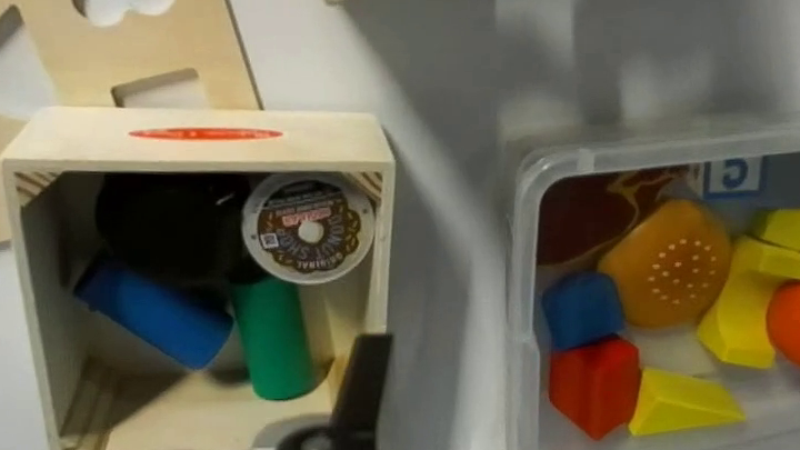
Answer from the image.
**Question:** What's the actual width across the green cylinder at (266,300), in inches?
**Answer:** 1.1in

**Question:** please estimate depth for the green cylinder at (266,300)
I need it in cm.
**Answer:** 34.9cm

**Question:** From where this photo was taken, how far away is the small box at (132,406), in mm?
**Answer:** 361mm

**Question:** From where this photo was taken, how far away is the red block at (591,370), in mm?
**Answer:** 393mm

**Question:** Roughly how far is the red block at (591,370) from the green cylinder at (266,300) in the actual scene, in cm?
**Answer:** 15.7cm

